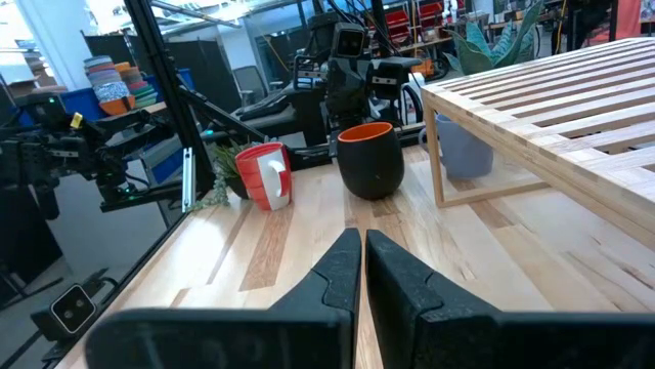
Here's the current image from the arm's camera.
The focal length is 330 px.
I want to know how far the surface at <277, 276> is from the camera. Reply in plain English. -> About 0.428 m from the camera.
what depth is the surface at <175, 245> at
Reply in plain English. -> Roughly 0.579 m from the viewpoint.
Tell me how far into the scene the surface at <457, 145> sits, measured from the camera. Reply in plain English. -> Approximately 0.526 m.
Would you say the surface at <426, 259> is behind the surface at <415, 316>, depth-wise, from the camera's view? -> Yep
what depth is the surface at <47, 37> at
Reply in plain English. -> Looks like 2.772 m.
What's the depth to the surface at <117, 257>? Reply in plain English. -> The depth is 2.503 m.
